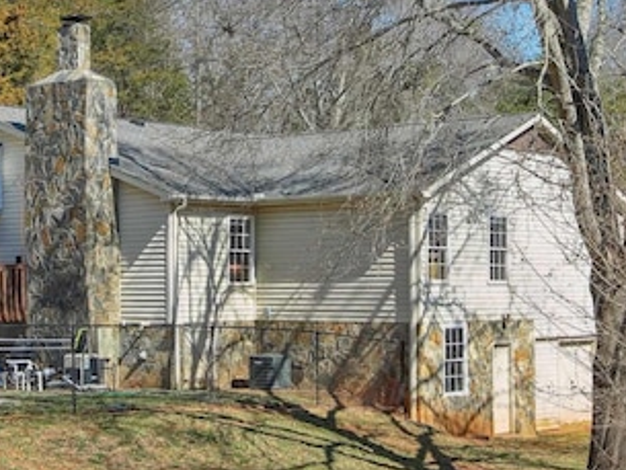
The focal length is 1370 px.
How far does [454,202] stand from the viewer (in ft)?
82.0

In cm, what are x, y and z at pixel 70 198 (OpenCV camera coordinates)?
(-449, -69, 2509)

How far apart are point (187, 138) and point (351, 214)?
6.03 metres

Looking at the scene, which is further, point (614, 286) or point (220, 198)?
point (220, 198)

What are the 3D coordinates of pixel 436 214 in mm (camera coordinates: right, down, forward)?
(2203, -369, 24793)

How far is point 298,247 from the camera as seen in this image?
25.5 meters

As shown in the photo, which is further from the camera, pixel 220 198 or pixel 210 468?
pixel 220 198

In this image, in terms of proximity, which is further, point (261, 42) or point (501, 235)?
point (501, 235)

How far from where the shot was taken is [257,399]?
22098 millimetres

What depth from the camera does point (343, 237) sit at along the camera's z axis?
80.8ft

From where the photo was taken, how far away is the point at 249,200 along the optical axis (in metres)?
25.3

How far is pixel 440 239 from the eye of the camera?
24987mm

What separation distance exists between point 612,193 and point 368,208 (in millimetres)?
5723

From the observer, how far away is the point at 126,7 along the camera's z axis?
45.6 metres

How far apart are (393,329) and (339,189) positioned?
2664mm

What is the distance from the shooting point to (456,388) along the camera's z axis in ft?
82.3

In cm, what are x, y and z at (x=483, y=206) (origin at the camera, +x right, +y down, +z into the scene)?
(311, -53, 2537)

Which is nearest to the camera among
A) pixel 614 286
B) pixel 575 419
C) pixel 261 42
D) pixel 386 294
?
pixel 614 286

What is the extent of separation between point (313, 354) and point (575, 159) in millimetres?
8353

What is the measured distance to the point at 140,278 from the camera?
81.9 feet

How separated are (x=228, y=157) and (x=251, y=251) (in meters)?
2.39

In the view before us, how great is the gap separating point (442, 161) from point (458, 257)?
208cm

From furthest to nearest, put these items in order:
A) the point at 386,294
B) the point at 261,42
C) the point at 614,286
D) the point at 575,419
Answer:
the point at 575,419 > the point at 386,294 > the point at 261,42 > the point at 614,286
